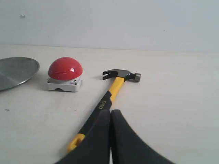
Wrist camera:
**how much left or right till im lined up with the red button near (65, 69)
Use cm. Roughly is fine. Leave out the unit. Count right as positive.**
-11

**If we only count the gripper's forward direction, how far is the hammer near (109, 99) from the fingertips, in cm? Roughly is fine. Leave out the unit.**
25

**What is the forward (approach-axis) distance from the jaw tips to the red button near (65, 69), in cm? Roughly is fine. Leave out the unit.**
30

